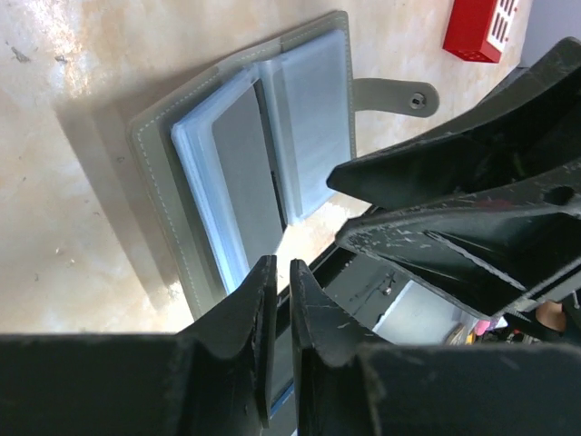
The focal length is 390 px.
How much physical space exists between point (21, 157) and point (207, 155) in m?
0.061

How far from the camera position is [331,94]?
220 millimetres

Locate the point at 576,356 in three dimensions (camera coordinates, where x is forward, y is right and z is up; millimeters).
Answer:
(33, 24, -12)

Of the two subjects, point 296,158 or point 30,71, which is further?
point 296,158

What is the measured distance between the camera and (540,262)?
16.1cm

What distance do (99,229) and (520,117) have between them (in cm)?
18.5

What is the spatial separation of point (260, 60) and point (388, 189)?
3.42 inches

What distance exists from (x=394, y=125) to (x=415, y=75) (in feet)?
0.143

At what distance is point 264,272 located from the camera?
12.4 cm

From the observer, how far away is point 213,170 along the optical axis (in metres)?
0.155

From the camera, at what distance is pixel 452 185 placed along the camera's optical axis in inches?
7.72

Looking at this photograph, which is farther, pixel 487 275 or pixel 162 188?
pixel 487 275

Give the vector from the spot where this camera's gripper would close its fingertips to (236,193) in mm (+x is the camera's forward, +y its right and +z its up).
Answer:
(24, -20, 30)

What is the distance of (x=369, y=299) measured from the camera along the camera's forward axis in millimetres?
377

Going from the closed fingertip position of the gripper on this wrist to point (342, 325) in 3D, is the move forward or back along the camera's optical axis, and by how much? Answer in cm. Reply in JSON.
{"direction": "back", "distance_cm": 6.5}

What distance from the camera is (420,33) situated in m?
0.302

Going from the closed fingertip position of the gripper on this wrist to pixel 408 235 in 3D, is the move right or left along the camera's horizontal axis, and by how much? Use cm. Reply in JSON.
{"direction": "right", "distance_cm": 5.2}

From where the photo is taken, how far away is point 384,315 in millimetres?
422

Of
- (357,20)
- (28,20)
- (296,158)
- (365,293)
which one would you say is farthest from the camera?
(365,293)

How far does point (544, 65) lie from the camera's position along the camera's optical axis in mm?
175

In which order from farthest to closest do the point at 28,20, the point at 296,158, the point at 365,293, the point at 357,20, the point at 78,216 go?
the point at 365,293, the point at 357,20, the point at 296,158, the point at 78,216, the point at 28,20

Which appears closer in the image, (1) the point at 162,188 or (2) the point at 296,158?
(1) the point at 162,188

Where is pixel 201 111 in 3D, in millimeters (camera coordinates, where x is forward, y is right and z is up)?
(147, -34, 40)

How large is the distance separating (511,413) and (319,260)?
276mm

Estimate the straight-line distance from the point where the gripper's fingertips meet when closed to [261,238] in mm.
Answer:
57

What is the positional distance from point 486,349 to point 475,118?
170 millimetres

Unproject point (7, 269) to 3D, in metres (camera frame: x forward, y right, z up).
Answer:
(0.130, -0.097, -0.018)
